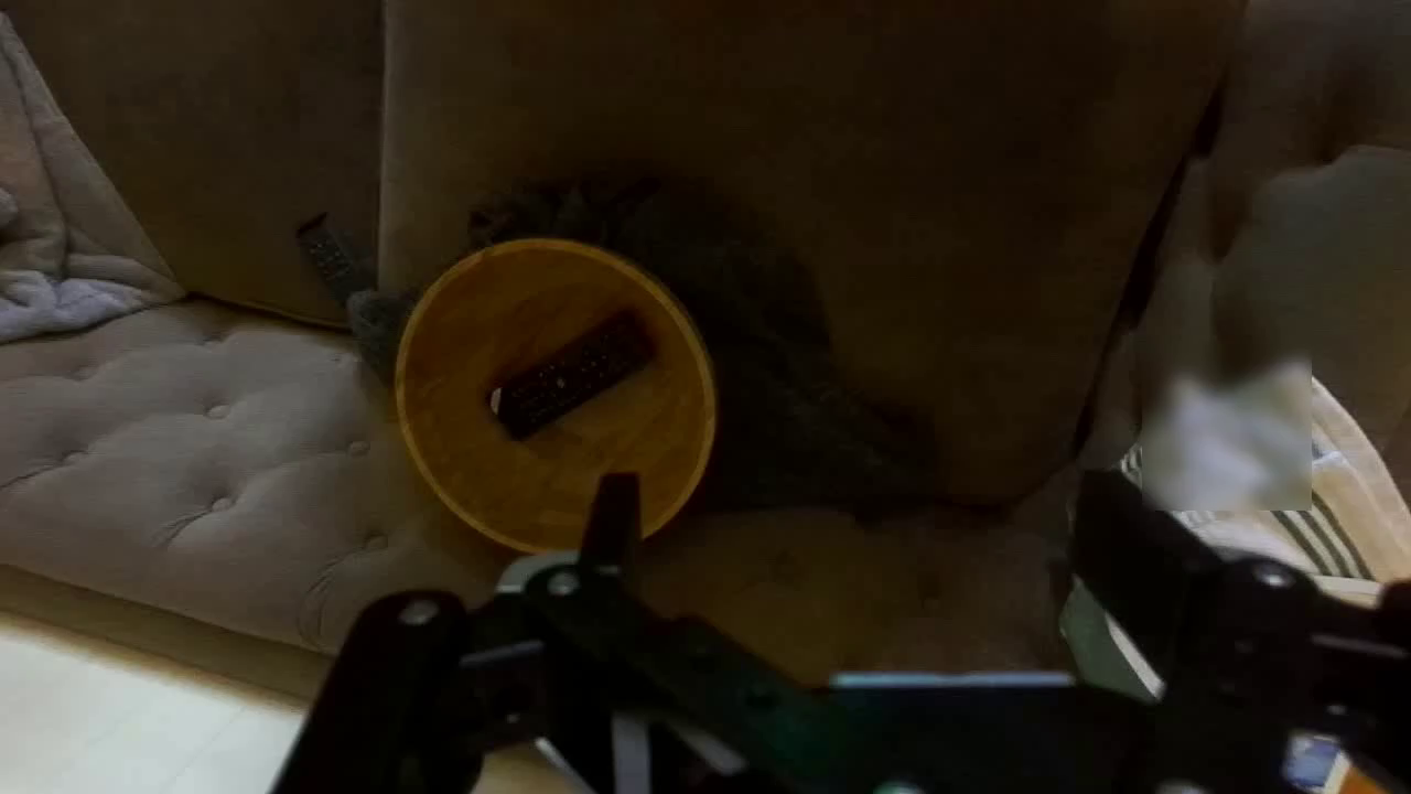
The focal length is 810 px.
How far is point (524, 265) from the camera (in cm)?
69.0
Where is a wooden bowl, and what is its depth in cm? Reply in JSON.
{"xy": [526, 293], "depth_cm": 75.6}
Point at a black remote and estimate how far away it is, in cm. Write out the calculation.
Pixel: (610, 351)
Edges: (557, 353), (586, 401)
Size in pixels = √((586 − 557)² + (401 − 353)²) = 56 px
True size ≈ 5.4 cm
Depth = focal length × true size / size in pixels = 810 × 5.4 / 56 = 78.1 cm
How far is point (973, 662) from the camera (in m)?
0.75
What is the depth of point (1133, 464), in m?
0.68
